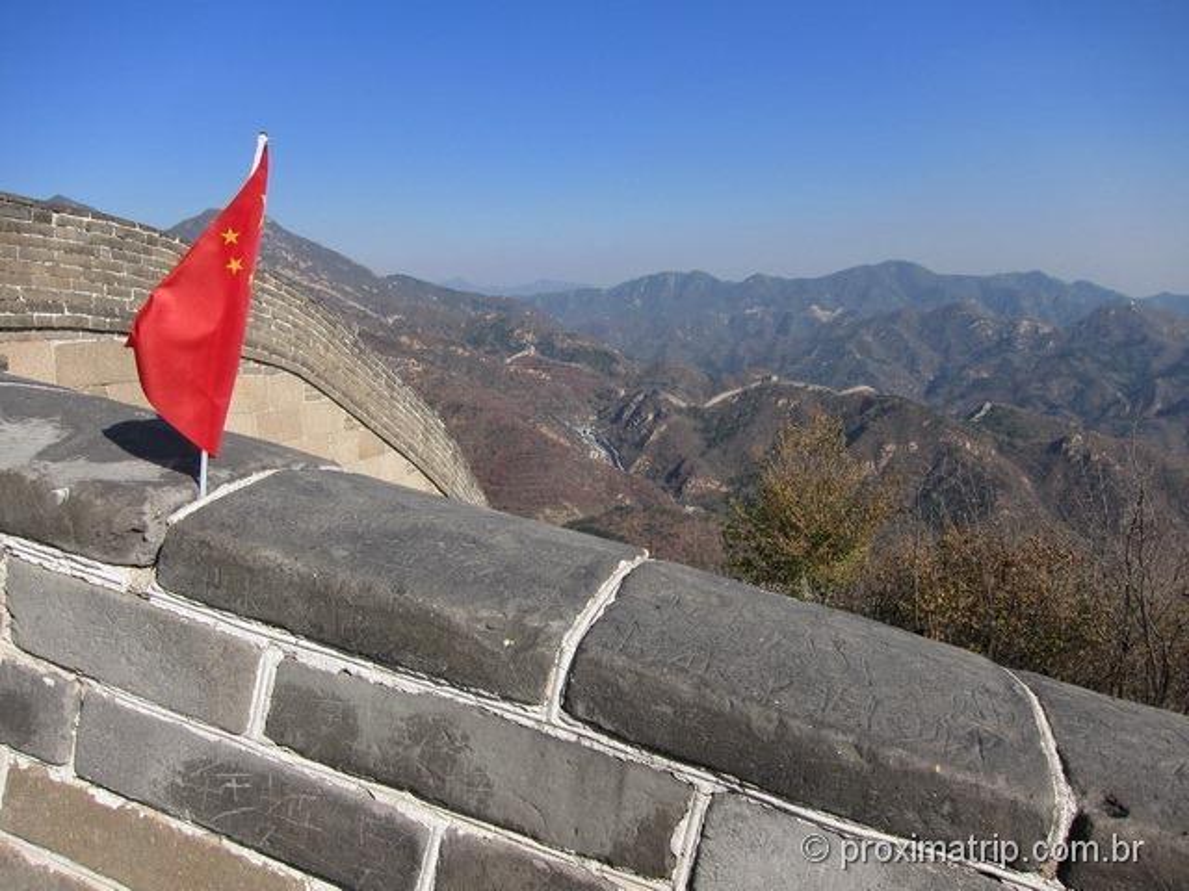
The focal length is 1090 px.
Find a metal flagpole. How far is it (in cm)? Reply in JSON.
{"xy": [255, 164], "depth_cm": 92.4}
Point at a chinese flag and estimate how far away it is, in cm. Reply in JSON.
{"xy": [203, 320], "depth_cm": 92.1}
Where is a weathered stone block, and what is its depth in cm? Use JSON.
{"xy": [816, 708], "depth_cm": 72.6}
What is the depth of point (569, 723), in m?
0.766
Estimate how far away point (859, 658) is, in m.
0.773
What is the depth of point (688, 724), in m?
0.736
